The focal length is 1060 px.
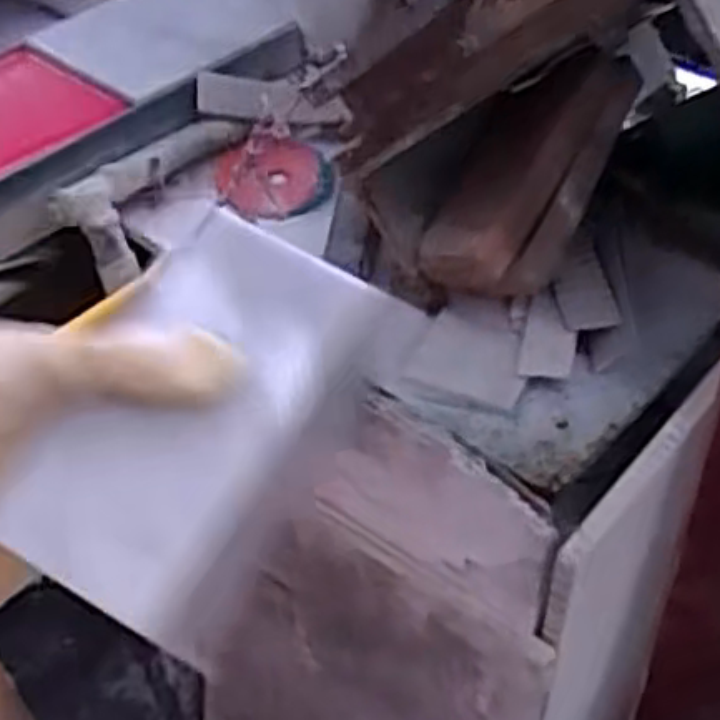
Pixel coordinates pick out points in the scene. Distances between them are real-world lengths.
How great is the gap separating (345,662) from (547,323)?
11.54 inches

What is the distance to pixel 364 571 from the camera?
27.98 inches

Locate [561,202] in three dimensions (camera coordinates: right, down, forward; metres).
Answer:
(0.129, -0.101, 0.675)

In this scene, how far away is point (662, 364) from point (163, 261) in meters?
0.35

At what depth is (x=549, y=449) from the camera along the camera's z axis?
63.9 centimetres

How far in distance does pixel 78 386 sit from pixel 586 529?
1.117 feet

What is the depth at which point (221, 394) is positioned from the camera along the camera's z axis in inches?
14.84

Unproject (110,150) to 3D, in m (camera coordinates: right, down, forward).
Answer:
(-0.170, -0.143, 0.726)

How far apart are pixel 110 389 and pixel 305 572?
39.6cm

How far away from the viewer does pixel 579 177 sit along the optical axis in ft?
2.27

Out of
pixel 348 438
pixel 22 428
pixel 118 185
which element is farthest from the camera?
pixel 118 185

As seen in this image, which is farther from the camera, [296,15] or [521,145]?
[296,15]

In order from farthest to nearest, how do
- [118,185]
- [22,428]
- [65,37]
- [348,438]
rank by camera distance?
1. [65,37]
2. [118,185]
3. [348,438]
4. [22,428]

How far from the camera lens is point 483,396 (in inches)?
25.88

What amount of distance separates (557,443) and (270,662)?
0.33 m

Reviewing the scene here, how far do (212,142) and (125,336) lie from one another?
416 mm

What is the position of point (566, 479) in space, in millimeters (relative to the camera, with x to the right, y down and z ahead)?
(123, 72, 628)

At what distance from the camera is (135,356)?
37.6cm

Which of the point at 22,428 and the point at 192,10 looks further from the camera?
the point at 192,10

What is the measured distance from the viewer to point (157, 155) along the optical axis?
0.74 metres

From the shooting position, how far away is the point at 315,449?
0.68m

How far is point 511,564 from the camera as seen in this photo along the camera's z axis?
0.65m

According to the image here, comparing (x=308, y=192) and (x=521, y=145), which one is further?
(x=308, y=192)
